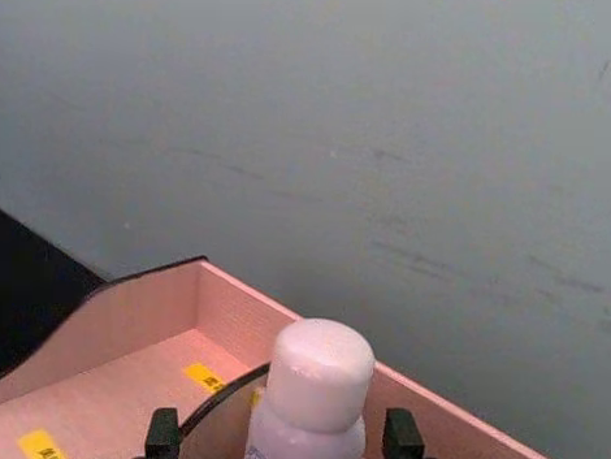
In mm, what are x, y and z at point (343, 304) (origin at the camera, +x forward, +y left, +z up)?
(387, -28, -57)

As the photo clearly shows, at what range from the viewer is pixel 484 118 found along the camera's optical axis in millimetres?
302

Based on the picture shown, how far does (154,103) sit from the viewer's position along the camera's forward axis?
46.5 centimetres

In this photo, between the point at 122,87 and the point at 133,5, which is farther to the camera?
the point at 122,87

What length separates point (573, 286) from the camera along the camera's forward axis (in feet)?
0.959

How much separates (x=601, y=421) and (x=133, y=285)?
284 mm

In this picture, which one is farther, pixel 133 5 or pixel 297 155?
pixel 133 5

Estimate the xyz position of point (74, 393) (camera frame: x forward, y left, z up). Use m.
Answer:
(0.279, 0.133, -0.095)

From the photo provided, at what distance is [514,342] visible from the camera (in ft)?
1.044

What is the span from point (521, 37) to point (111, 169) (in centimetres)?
40.2

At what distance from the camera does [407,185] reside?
0.337m

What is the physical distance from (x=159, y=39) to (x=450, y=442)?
384 millimetres

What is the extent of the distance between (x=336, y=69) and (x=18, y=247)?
477mm

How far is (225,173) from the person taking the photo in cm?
43.0

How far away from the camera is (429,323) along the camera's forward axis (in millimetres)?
349

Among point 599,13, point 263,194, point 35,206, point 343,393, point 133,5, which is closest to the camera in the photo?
point 343,393

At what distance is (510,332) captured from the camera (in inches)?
12.51

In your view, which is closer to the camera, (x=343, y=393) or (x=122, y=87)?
(x=343, y=393)

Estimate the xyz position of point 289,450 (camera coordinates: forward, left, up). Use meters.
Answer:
(0.172, 0.006, -0.076)

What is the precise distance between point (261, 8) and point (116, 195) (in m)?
0.264

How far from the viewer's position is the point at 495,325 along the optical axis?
322 millimetres

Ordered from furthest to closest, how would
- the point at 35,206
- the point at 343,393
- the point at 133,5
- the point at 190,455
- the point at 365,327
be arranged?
1. the point at 35,206
2. the point at 133,5
3. the point at 365,327
4. the point at 190,455
5. the point at 343,393

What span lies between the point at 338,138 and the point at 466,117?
0.285ft
